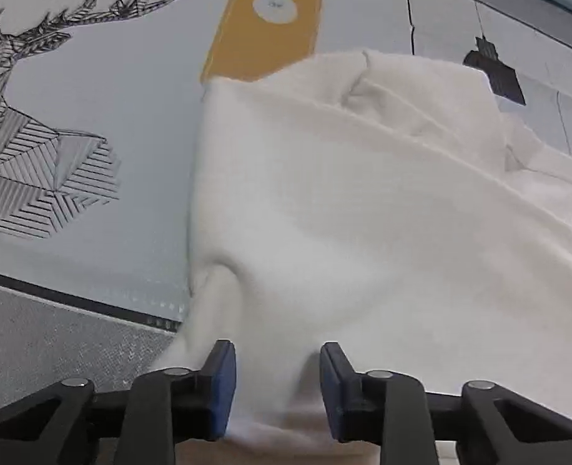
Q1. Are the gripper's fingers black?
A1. Yes, the gripper's fingers are black.

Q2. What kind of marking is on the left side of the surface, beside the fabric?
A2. There are dark line drawings there, including a leaf-like shape filled with fine lines.

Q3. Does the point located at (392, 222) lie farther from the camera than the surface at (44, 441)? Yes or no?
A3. yes

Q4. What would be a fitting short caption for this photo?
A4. Gripper over a white cloth on a patterned surface

